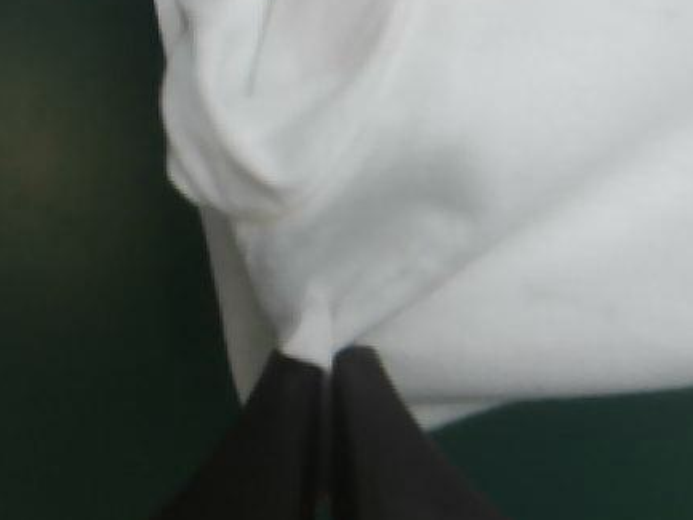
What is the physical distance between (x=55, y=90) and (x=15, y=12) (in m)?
0.016

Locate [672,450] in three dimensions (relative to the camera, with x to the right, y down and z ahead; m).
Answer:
(0.070, 0.041, 0.178)

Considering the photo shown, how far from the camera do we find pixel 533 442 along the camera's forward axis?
176mm

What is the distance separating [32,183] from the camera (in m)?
0.158

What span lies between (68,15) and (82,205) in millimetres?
38

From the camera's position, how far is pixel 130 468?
181mm

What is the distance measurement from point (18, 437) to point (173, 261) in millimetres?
55

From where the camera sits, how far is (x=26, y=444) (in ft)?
0.587

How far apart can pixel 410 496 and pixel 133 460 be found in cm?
11.6

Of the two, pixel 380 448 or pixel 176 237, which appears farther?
pixel 176 237

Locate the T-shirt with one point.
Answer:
(488,140)

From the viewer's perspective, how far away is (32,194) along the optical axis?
0.159m

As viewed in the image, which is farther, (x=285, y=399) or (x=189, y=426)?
(x=189, y=426)

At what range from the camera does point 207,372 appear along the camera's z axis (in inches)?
6.82

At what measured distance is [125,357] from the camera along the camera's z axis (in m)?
0.172

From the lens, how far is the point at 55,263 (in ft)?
0.538

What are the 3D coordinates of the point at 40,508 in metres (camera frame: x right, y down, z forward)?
(-0.070, 0.056, 0.185)
